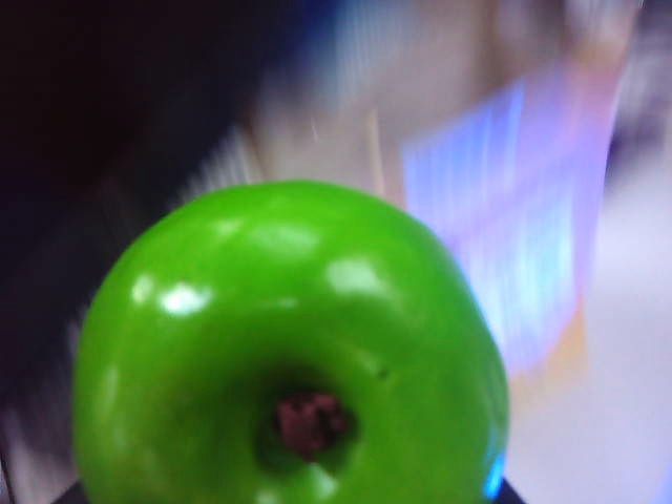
Depth check: is the surface at 625,449 in front of the surface at 185,432 from the camera's point of view? no
Do you think the surface at 601,455 or the surface at 257,329 is closer to the camera? surface at 257,329
Range to the surface at 361,415 in inches? 2.6
What's the distance from my viewpoint to the glossy round green plastic apple located at 292,357 in inches? 2.6
How far does the camera sit from the surface at 265,354 in inches? 2.5
Please estimate how far the surface at 625,449 lies from the glossy round green plastic apple located at 292,357. [inches] 16.0
How far away from the viewer does the surface at 305,371 sit in inches? 2.6
Distance of the surface at 601,455 relative to the surface at 257,329 in inches? 16.0
